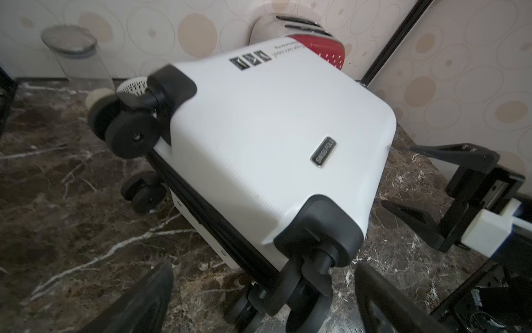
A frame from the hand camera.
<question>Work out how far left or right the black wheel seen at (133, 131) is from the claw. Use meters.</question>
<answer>0.143 meters to the left</answer>
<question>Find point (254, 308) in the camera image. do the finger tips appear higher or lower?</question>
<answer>higher</answer>
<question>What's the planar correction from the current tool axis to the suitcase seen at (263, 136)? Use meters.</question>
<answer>0.001 meters to the left and 0.021 meters up</answer>
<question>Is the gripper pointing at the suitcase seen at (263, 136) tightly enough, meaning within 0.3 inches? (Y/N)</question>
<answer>N</answer>
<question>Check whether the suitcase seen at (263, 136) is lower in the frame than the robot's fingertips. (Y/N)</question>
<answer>N</answer>
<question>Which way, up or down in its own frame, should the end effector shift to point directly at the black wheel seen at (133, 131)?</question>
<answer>up</answer>
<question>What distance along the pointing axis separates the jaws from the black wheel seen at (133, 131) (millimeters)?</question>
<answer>around 137 millimeters</answer>
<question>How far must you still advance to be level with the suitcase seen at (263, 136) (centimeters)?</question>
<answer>around 13.8 centimeters</answer>
